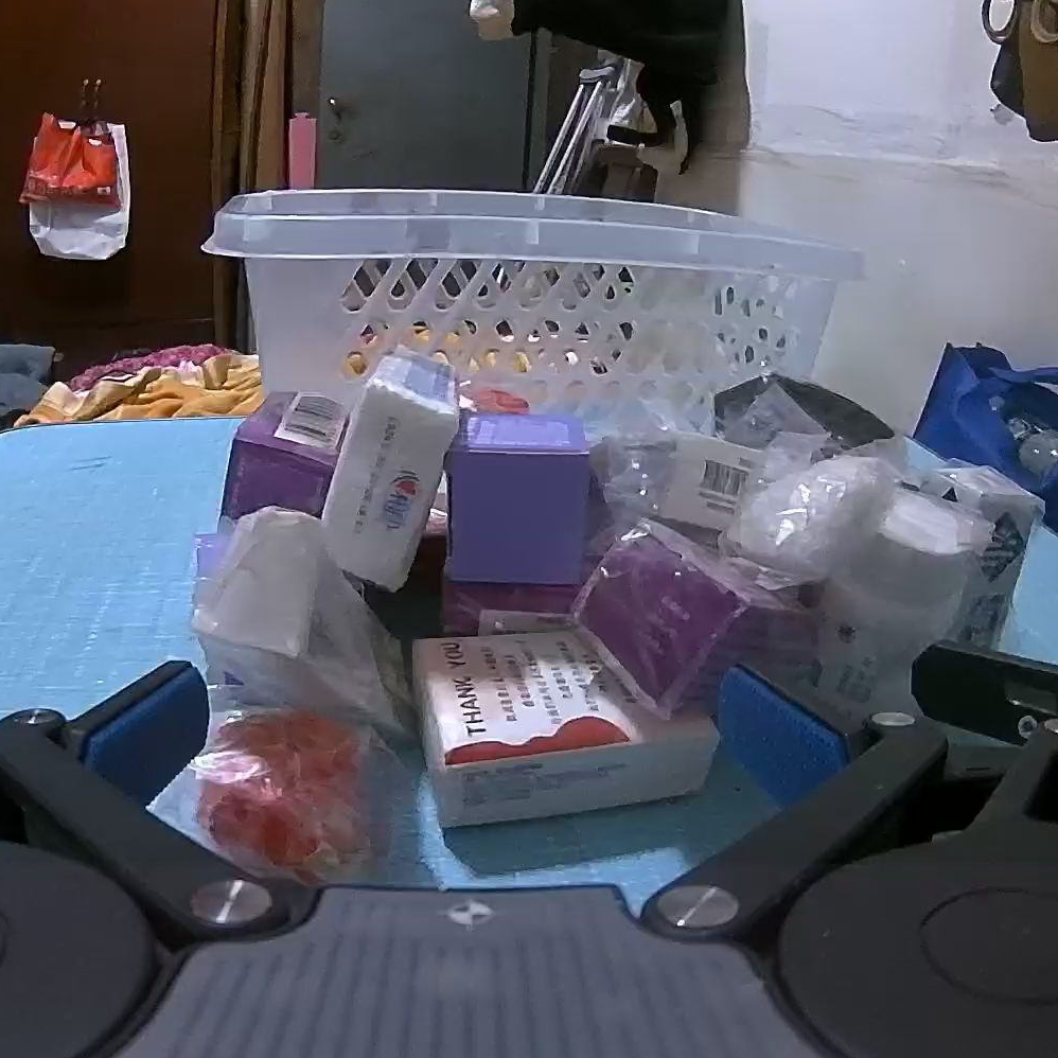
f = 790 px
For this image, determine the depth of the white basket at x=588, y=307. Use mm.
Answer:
Around 299 millimeters
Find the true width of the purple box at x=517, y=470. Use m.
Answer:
Around 0.04 meters
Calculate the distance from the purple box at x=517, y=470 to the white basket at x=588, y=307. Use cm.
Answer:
Around 11 centimeters
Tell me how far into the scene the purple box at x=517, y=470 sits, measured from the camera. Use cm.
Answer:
Around 22 centimeters
